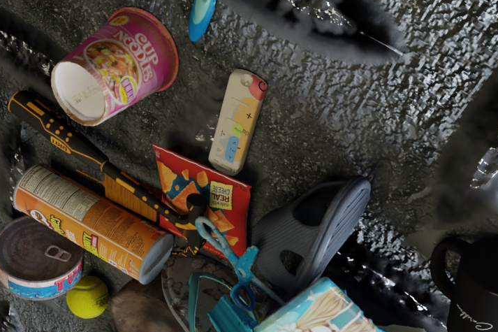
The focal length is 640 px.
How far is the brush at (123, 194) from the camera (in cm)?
83.7
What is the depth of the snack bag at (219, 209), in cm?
75.6
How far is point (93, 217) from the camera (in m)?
0.826
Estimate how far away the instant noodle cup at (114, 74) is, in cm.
65.8
